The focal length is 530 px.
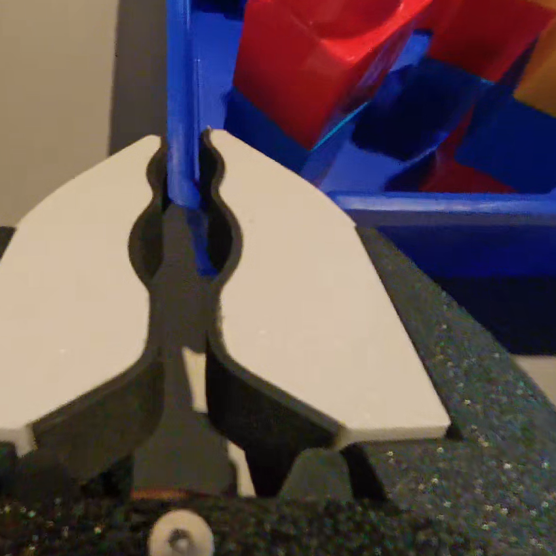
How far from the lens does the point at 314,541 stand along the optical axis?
57 mm

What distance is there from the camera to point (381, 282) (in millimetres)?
91

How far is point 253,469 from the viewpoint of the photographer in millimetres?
195

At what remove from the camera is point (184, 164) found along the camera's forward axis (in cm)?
12.3

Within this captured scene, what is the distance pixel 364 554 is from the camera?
0.06 metres

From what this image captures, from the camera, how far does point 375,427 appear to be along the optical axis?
0.236 feet

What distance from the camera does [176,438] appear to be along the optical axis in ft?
0.64
